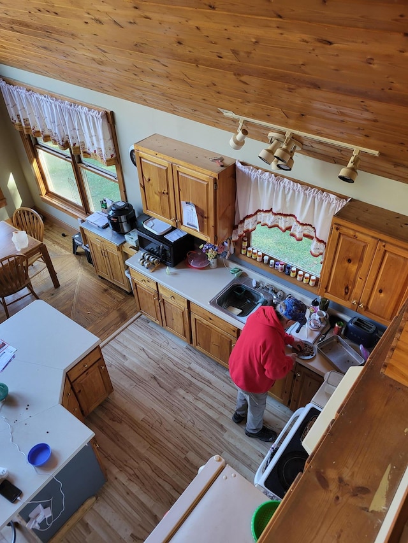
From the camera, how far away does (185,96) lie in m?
2.82

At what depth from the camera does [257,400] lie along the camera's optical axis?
3145 millimetres

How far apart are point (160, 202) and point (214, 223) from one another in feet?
2.03

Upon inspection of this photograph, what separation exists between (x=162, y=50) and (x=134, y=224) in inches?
95.6

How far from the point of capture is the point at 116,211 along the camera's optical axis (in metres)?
4.29

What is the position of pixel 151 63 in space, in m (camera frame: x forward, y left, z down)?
(2.51, 0.34, -1.35)

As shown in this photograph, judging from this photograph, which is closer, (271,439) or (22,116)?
(271,439)

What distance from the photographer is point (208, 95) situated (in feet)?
8.50

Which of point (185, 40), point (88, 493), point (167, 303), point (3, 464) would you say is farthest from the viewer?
point (167, 303)

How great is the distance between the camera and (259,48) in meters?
1.78

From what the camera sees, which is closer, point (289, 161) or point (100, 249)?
point (289, 161)

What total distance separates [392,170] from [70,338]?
268cm

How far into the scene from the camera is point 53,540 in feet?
9.30

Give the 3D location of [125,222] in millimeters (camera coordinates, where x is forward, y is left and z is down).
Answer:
(4379, 895, -558)

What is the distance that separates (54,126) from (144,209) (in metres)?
1.91

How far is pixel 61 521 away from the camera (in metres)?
2.86

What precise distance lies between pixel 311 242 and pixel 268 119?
1.19 meters

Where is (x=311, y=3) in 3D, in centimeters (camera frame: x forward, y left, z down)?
(144, -40, -100)

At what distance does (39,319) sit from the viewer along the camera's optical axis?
10.9 ft

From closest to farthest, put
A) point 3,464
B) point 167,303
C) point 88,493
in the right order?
point 3,464 → point 88,493 → point 167,303

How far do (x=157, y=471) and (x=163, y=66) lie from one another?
10.1 ft

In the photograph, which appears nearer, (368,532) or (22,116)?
(368,532)

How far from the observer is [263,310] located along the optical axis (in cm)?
282
